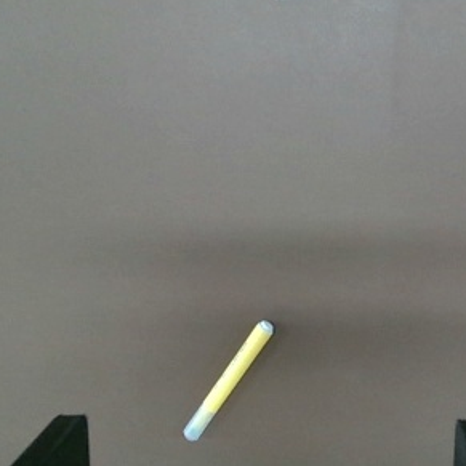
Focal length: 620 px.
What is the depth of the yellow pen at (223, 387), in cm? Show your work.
Actual size ≈ 13.5 cm
Endpoints: (187, 439), (269, 322)
Apparent size = √((269 - 187)² + (439 - 322)²) = 143 px
Depth = focal length · actual size / apparent size = 620 · 13.5 / 143 = 58.5 cm
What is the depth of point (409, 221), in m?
0.540
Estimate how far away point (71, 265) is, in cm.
55.6
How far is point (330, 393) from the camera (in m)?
0.566
